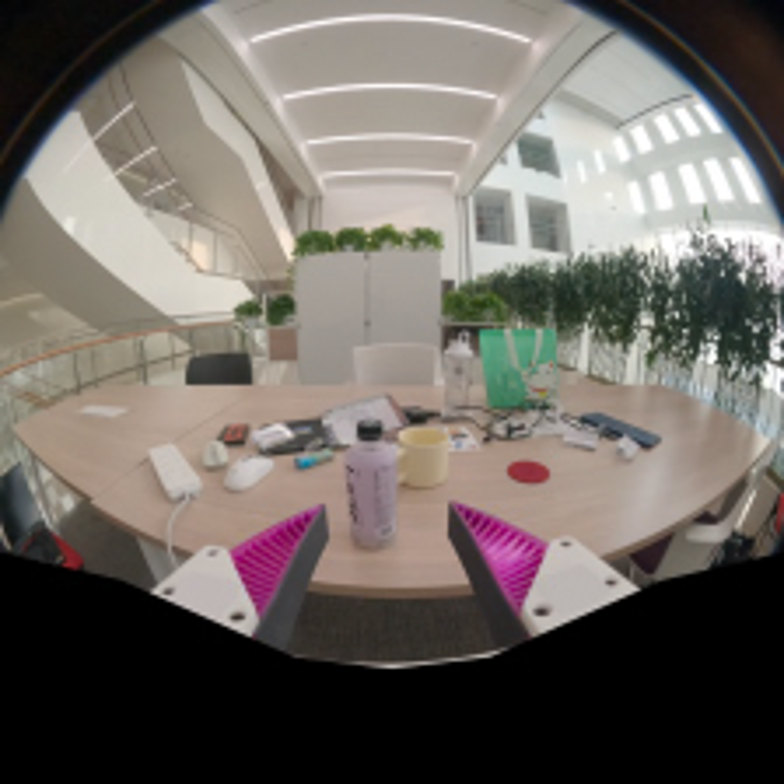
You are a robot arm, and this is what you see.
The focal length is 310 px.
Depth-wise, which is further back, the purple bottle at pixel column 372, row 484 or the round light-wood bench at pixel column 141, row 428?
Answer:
The round light-wood bench is further away.
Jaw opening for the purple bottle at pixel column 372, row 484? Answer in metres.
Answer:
0.058 m, roughly.
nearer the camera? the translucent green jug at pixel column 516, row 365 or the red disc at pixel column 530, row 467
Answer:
the red disc
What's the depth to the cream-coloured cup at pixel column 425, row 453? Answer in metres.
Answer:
That's 0.513 m.
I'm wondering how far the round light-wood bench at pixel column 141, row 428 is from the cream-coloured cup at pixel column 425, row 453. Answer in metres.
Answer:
They're about 0.914 m apart.
